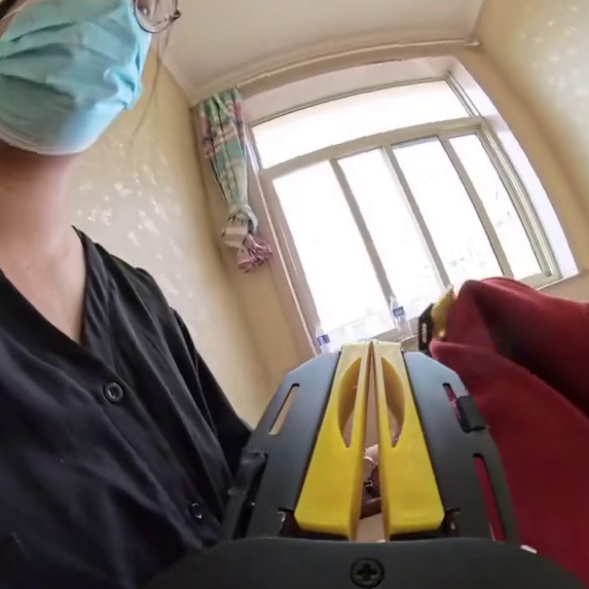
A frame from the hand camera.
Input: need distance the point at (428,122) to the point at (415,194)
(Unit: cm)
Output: 74.6cm
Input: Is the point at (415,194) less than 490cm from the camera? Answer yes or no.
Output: Yes
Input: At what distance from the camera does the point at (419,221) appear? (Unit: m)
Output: 1.951m
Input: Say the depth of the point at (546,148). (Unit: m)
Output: 1.537m
